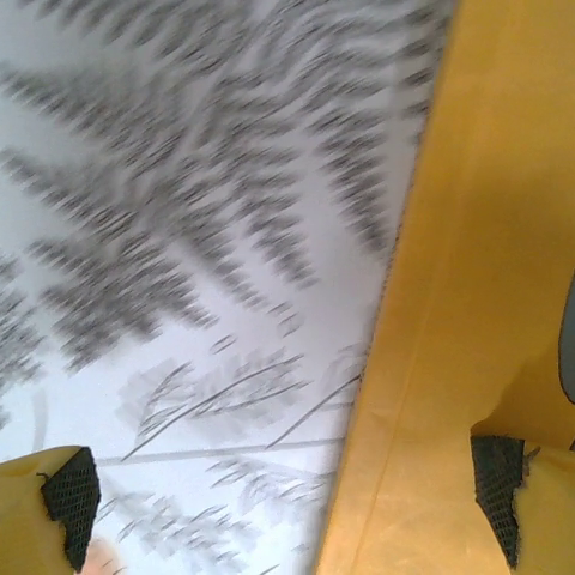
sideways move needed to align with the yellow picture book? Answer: 48 millimetres to the right
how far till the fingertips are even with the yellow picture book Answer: 14 millimetres
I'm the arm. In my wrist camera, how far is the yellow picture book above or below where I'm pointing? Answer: 24 millimetres up
